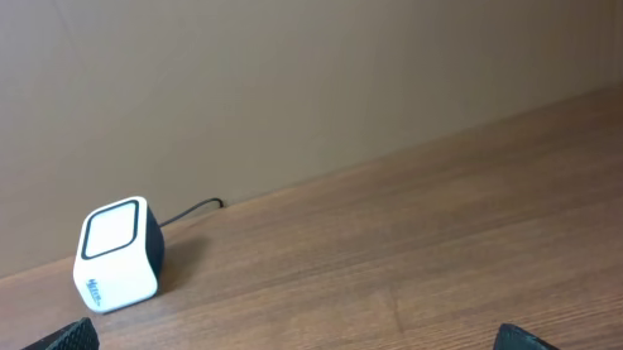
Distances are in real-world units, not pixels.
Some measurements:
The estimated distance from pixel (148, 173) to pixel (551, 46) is 60.4 cm.
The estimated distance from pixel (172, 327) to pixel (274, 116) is 31.5 cm.
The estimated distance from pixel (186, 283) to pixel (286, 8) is 36.6 cm.
